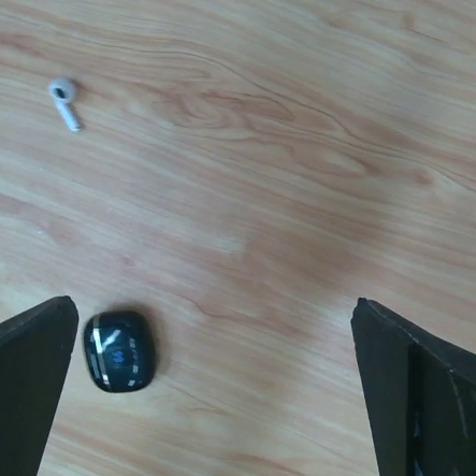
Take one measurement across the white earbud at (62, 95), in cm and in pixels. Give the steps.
Physical span ≈ 2.9 cm
Edge pixels: (60, 78), (67, 127)
Span in pixels = √((67 − 60)² + (127 − 78)²) = 49 px
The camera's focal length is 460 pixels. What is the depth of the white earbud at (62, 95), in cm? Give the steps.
Distance = focal length × physical span / span in pixels = 460 × 2.9 / 49 = 27.2 cm
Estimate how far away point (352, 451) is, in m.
0.294
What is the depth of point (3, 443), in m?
0.104
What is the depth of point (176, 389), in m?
0.308
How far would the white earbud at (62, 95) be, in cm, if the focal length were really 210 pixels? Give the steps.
Distance = focal length × physical span / span in pixels = 210 × 2.9 / 49 = 12.4 cm
